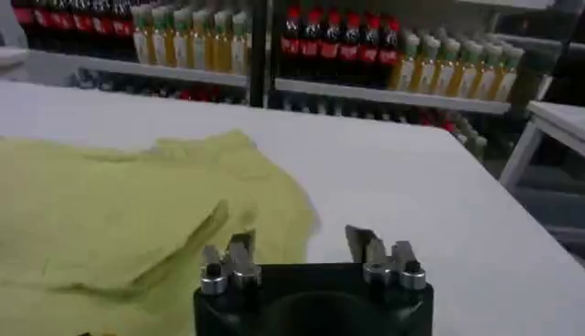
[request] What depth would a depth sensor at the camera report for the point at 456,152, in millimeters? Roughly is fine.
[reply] approx. 596 mm
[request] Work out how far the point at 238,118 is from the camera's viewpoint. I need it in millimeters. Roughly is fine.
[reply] approx. 623 mm
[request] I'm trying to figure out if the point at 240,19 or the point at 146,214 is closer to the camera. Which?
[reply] the point at 146,214
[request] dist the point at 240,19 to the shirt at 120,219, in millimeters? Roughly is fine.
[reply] approx. 942 mm
